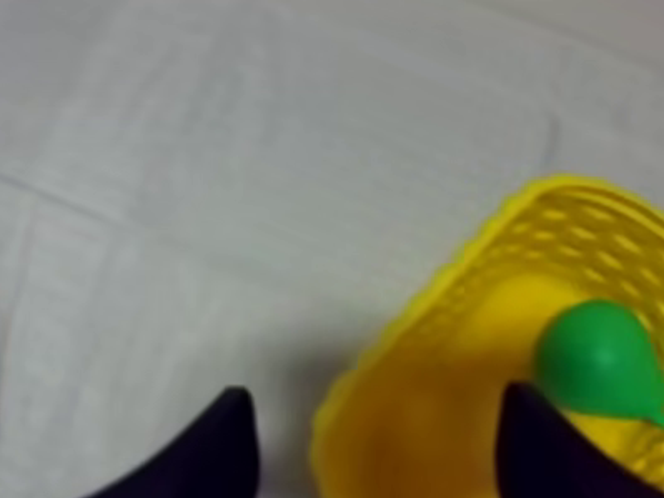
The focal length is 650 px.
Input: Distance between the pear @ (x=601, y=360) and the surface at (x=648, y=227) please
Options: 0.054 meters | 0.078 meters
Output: 0.078 meters
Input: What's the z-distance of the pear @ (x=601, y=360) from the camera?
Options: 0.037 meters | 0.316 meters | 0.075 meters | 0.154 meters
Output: 0.316 meters
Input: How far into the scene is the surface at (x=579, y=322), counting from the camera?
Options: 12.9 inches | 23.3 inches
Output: 12.9 inches
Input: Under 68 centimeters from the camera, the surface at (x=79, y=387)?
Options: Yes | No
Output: Yes
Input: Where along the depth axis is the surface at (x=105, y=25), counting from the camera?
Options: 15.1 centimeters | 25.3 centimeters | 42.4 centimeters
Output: 42.4 centimeters
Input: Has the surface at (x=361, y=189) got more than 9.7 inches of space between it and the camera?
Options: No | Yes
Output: Yes
